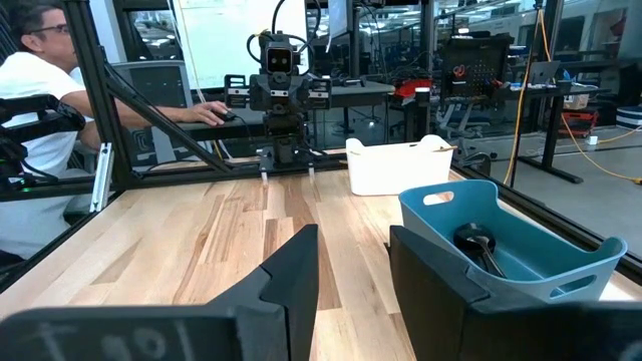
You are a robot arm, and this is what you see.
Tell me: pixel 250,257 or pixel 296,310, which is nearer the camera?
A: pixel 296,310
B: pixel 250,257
A: pixel 296,310
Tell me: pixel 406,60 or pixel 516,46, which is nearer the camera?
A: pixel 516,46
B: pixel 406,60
A: pixel 516,46
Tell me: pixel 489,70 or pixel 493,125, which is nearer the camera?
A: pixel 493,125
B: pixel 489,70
B: pixel 489,70
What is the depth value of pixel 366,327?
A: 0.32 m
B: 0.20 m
A: 0.32 m
